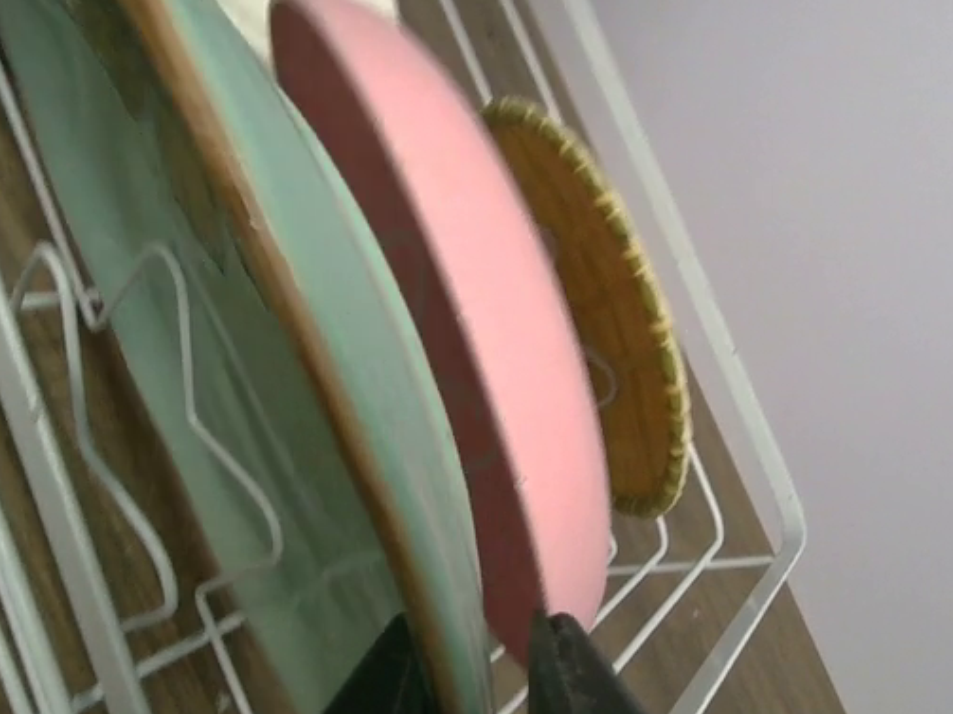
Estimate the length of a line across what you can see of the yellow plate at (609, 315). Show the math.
True size ≈ 13.9 cm
Edges: (539, 106), (675, 505)
Size in pixels = sqrt((675 - 539)^2 + (505 - 106)^2) = 422 px
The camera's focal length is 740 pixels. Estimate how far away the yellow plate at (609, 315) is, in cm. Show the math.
Depth = focal length * true size / size in pixels = 740 * 13.9 / 422 = 24.4 cm
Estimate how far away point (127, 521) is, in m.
0.23
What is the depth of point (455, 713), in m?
0.07
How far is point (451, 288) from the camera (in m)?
0.12
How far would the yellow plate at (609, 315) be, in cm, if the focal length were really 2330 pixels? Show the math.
Depth = focal length * true size / size in pixels = 2330 * 13.9 / 422 = 76.7 cm
